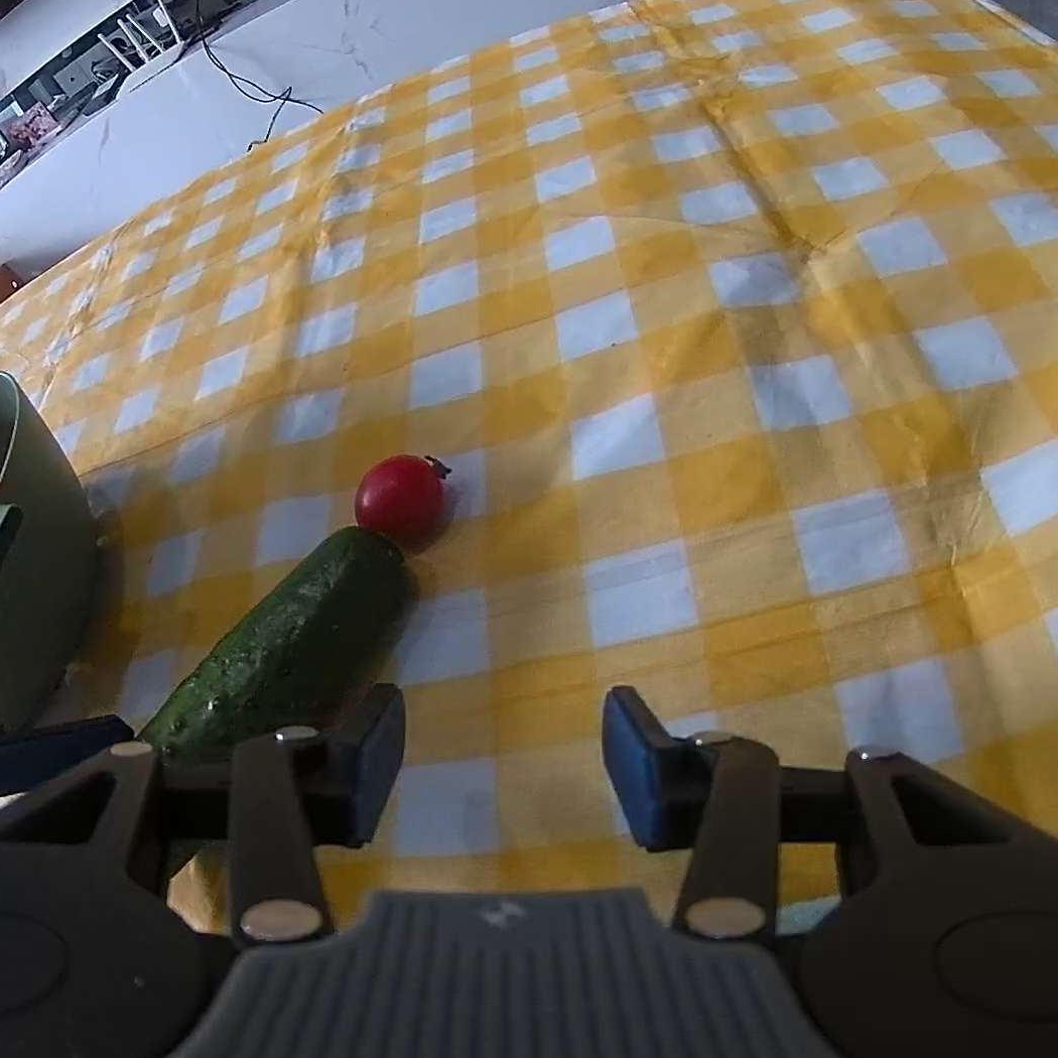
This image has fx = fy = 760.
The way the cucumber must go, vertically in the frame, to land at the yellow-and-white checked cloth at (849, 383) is up.
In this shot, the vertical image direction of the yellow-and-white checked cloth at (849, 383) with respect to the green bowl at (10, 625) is up.
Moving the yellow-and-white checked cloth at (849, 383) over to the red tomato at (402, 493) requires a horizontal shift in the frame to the left.
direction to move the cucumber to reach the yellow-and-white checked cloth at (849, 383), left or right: right
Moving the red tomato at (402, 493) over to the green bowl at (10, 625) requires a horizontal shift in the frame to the left.
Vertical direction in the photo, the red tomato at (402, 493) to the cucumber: down.
